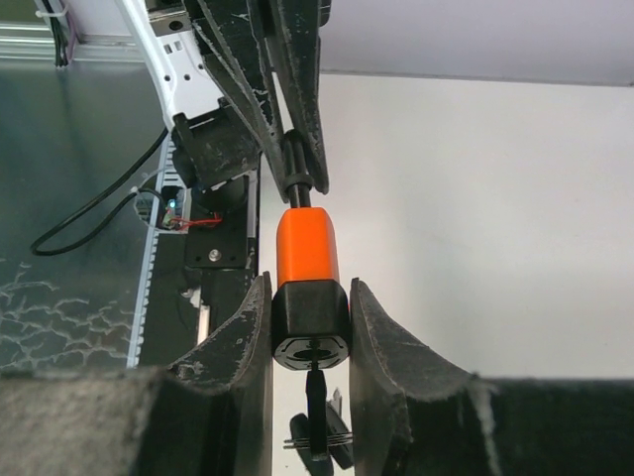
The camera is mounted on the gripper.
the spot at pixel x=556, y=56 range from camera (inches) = 29.2
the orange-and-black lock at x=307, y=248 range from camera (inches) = 4.9
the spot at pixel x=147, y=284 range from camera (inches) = 19.0
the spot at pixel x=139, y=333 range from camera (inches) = 18.0
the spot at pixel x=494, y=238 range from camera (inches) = 21.9
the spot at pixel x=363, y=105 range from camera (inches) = 25.8
